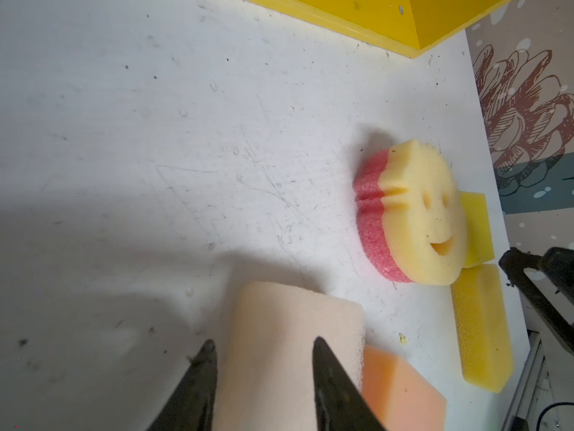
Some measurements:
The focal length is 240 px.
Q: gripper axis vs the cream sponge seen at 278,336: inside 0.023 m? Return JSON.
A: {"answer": true}
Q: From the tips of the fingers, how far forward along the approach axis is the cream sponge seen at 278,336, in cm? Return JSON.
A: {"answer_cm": 1.1}
